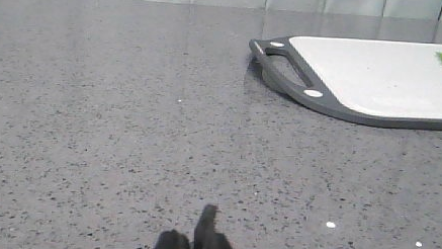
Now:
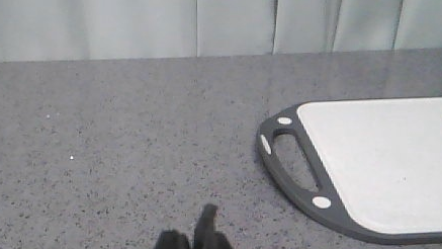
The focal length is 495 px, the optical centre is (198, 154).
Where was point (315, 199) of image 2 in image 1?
[306, 91]
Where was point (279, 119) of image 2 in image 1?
[272, 43]
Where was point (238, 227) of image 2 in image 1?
[227, 106]
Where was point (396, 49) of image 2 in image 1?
[386, 16]
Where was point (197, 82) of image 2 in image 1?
[190, 18]
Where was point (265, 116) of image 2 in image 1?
[258, 39]
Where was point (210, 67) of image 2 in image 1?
[203, 11]
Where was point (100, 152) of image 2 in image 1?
[88, 51]
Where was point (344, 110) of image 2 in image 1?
[335, 43]
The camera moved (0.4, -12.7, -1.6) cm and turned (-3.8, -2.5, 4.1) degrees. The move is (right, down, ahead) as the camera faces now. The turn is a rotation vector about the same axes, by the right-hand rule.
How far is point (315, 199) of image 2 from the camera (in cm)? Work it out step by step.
Same point in image 1: (306, 91)
Lens distortion: small
Without the rotation = (306, 91) rotated by (3.8, 2.5, -4.1) degrees = (324, 48)
Shift in y = 48 − 199 = -151 px
Pixels from centre = 48 − 154 = -106 px
Depth = (focal length × move down − pixels from centre × move ahead) ÷ shift = (495 × (-12.7) − (-106) × (-1.6)) ÷ (-151) = (-6286.5 − 169.6) ÷ (-151) = -6456.1 ÷ (-151) = 42.8 cm
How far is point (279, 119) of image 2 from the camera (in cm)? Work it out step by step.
Same point in image 1: (272, 43)
Lens distortion: small
Without the rotation = (272, 43) rotated by (3.8, 2.5, -4.1) degrees = (286, 1)
Shift in y = 1 − 119 = -118 px
Pixels from centre = 1 − 154 = -153 px
Depth = (focal length × move down − pixels from centre × move ahead) ÷ shift = (495 × (-12.7) − (-153) × (-1.6)) ÷ (-118) = (-6286.5 − 244.8) ÷ (-118) = -6531.3 ÷ (-118) = 55.4 cm
